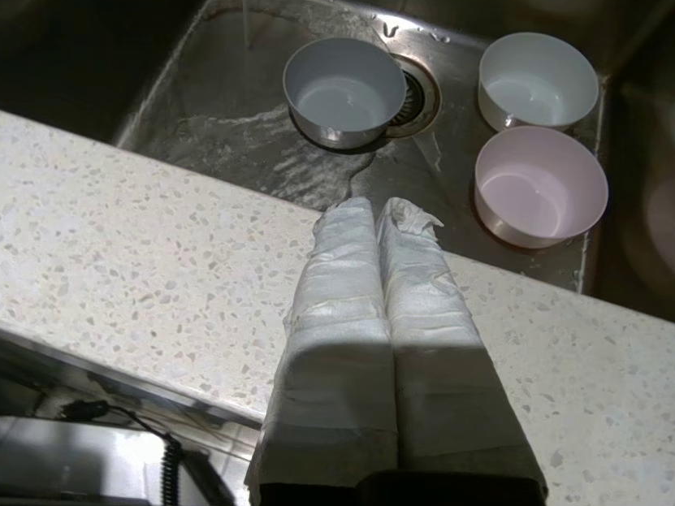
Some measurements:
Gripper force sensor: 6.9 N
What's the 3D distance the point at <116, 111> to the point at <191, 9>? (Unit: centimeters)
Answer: 16.8
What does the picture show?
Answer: A gripper with two fingers wrapped in white material reaches over a speckled pale countertop towards a metal sink holding three bowls.
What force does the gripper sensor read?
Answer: 6.9 N
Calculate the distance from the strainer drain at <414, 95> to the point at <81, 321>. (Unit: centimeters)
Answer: 44.9
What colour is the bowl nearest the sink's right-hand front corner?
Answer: Pale pink
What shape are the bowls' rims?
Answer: Round
